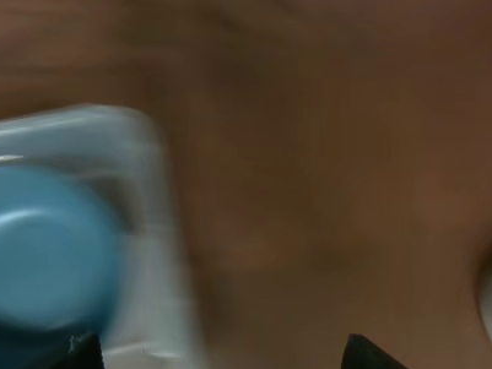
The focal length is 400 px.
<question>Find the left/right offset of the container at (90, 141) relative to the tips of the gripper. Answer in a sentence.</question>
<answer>The lateral move that lines the hand up with the container at (90, 141) is 5.0 inches left.</answer>
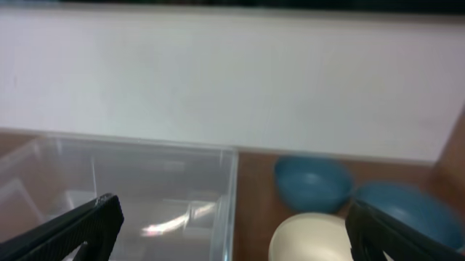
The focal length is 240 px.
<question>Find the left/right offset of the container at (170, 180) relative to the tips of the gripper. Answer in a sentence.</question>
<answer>The lateral move that lines the hand up with the container at (170, 180) is 4.9 inches left.</answer>
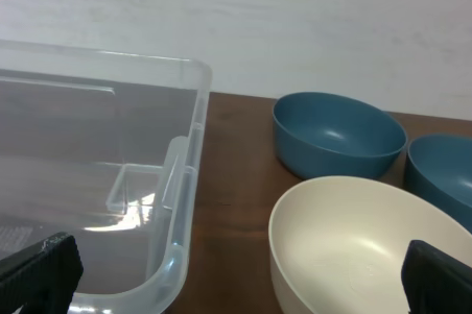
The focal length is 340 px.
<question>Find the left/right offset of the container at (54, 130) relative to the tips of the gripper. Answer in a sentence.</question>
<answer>The lateral move that lines the hand up with the container at (54, 130) is 8.1 inches left.</answer>
